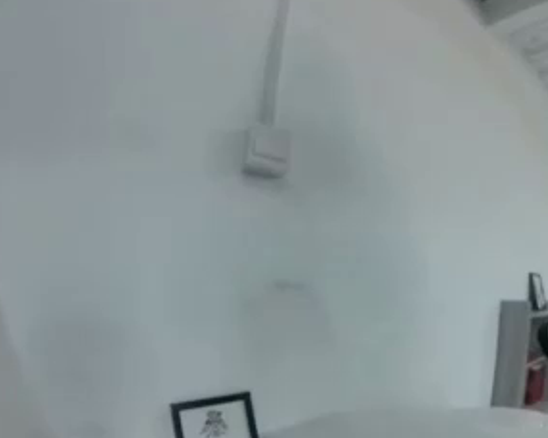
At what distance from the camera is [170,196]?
554mm

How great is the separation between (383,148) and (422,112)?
23.9 centimetres

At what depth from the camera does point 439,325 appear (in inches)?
29.45

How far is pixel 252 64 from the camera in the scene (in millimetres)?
665

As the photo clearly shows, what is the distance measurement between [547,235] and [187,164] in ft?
5.764

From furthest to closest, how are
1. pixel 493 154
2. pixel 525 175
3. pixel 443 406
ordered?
1. pixel 525 175
2. pixel 493 154
3. pixel 443 406

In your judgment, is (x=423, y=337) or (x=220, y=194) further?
(x=423, y=337)

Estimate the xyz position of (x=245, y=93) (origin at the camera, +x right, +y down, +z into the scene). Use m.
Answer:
(-0.066, -0.263, 0.646)

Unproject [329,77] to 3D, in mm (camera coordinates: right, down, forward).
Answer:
(121, -356, 737)

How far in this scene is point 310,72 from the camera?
719mm

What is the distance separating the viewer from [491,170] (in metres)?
0.993

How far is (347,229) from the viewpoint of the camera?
0.679m

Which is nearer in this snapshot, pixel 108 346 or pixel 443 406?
pixel 108 346

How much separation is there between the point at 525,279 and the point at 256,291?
129.7 centimetres

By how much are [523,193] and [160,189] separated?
57.96 inches

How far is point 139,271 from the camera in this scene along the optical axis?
508 millimetres

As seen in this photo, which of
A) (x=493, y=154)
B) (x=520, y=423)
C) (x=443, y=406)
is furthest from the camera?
(x=493, y=154)

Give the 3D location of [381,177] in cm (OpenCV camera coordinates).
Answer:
(27.1, -11.8, 75.0)

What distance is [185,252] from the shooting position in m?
0.543

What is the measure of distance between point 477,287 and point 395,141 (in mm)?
595

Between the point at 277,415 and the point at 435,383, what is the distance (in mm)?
542

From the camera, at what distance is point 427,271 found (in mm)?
762

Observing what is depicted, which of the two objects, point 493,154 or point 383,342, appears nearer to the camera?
point 383,342
